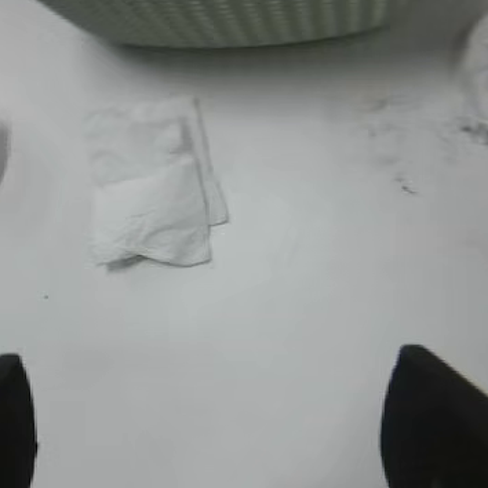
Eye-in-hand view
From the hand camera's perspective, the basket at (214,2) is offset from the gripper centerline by 56 millimetres up.
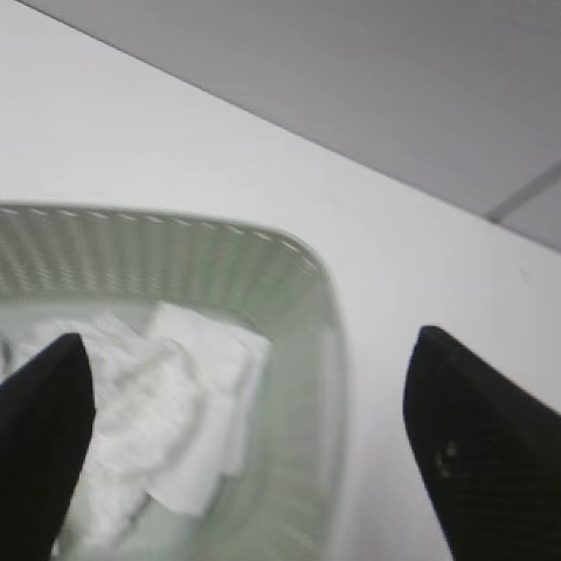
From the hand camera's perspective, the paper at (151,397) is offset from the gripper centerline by 97 millimetres down.
